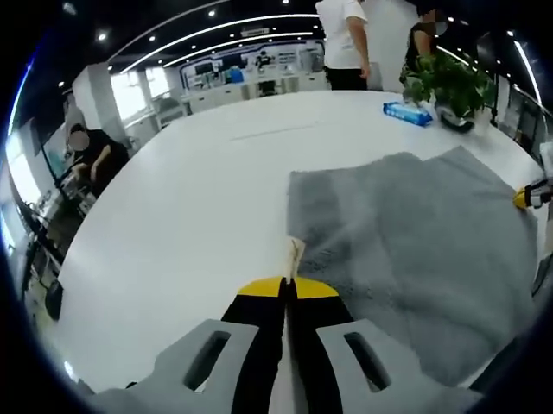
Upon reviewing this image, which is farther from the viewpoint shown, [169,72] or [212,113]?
[169,72]

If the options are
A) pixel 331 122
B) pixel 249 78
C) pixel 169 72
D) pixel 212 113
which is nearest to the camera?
pixel 331 122

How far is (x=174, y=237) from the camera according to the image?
0.700 ft

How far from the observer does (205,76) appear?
403.7 centimetres

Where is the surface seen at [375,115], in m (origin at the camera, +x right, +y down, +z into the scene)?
(0.303, -0.284, 0.502)

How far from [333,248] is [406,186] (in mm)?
123

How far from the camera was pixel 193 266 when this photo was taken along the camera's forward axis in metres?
0.18

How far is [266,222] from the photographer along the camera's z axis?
215 millimetres

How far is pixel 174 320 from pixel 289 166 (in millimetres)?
277

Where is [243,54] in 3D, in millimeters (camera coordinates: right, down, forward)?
(-1178, -4289, 3992)

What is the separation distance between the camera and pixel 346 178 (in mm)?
210

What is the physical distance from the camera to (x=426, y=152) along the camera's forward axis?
0.30 meters

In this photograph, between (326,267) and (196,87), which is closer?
(326,267)

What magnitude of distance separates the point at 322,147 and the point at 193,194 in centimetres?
25.4

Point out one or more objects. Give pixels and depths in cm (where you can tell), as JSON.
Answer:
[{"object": "small beige tag", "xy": [295, 254]}, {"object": "grey towel", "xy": [415, 233], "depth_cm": 13.9}, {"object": "white table", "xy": [199, 198], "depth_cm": 27.0}]

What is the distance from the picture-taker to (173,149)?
48.3 centimetres

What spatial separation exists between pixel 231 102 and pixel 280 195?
2436 millimetres

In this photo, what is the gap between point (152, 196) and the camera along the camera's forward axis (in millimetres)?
301
